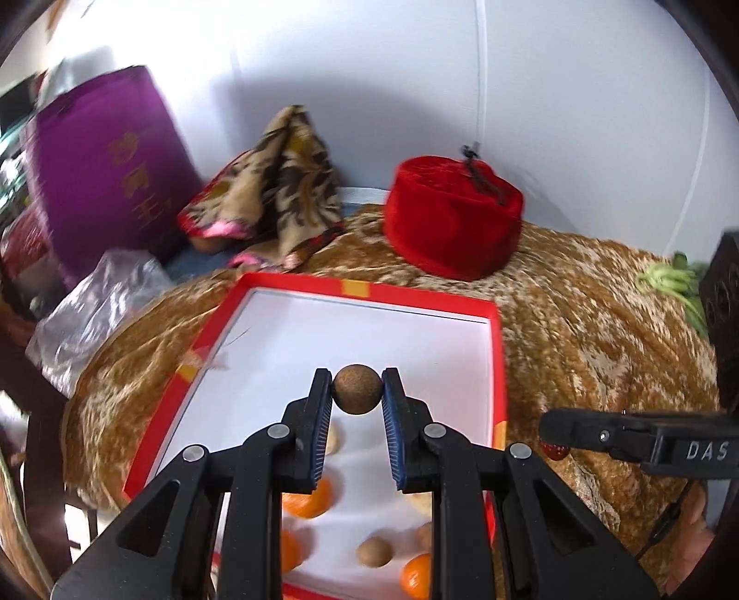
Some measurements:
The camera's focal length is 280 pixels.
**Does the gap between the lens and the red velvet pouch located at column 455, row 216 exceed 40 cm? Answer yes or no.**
no

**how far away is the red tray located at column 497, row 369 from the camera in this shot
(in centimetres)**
20.3 cm

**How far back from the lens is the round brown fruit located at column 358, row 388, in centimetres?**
10.4 cm

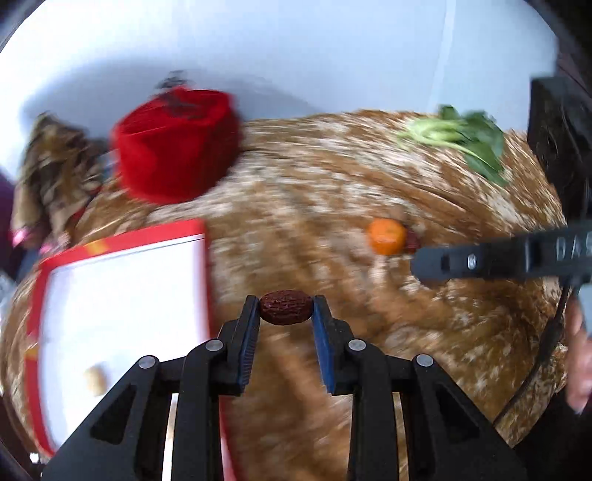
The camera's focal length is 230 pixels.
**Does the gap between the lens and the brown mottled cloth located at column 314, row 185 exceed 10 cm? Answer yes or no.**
yes

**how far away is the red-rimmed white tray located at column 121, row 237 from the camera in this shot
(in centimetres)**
18.9 cm

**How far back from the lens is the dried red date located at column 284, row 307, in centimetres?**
10.8 cm

